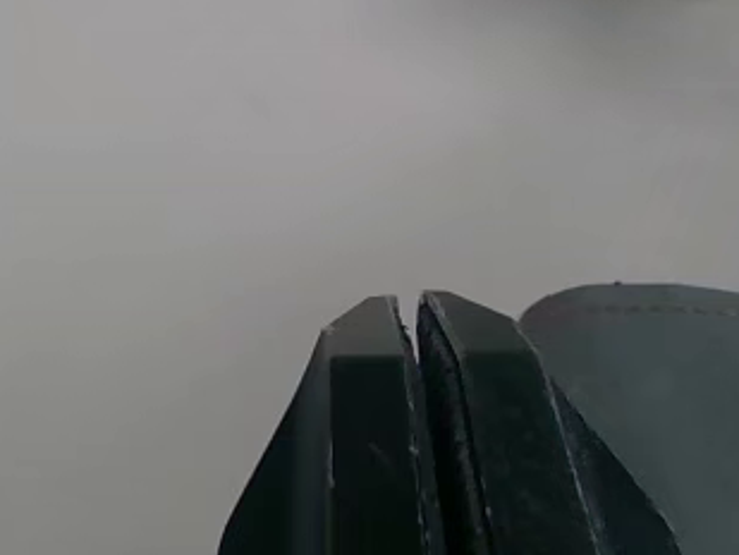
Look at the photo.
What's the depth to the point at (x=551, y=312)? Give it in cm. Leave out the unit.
15.5
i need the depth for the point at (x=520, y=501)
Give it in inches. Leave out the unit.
2.5
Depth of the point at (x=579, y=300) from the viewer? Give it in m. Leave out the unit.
0.153
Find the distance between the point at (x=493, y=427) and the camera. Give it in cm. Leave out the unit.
6.9
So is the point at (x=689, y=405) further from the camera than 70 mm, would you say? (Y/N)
Y.
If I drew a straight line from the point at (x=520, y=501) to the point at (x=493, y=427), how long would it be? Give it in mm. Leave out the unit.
7
